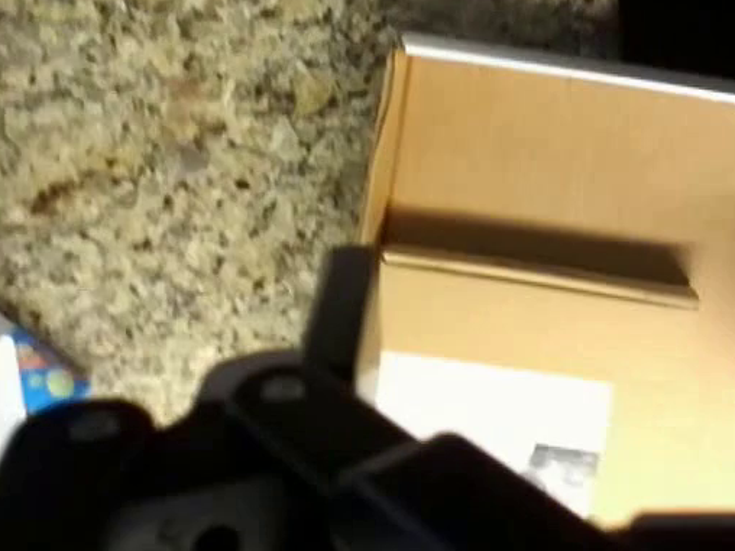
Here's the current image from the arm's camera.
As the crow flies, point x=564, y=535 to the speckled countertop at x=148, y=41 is 49.6 centimeters.
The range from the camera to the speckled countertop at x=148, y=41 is 54.6 centimeters.
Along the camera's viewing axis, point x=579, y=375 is 55.8 centimeters out.
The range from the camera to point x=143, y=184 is 56.8 centimeters.
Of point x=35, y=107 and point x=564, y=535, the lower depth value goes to point x=564, y=535.
